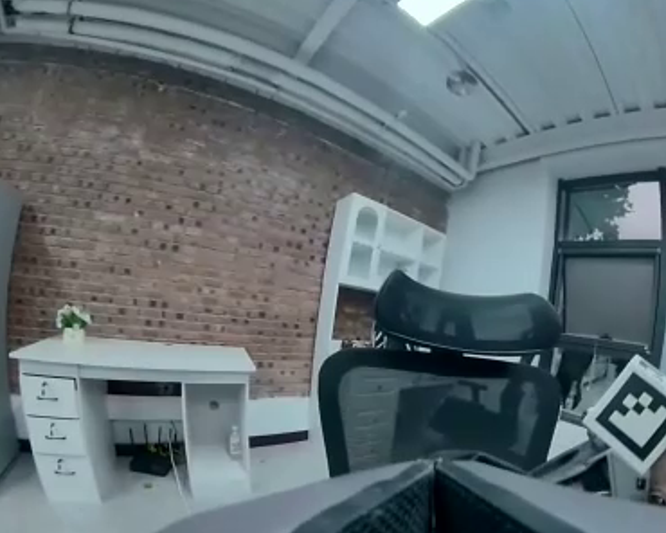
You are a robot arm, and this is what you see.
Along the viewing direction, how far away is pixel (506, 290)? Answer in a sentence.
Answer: It's about 1.86 m away.
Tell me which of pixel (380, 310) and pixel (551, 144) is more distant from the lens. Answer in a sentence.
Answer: Pixel (551, 144) sits farther back.
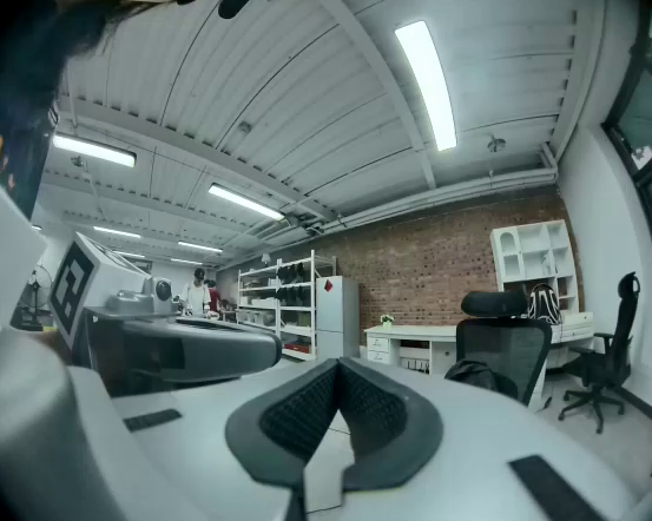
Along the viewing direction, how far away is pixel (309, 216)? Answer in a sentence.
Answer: It's about 3.41 m away.
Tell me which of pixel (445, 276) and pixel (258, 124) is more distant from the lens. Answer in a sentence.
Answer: Pixel (445, 276) sits farther back.
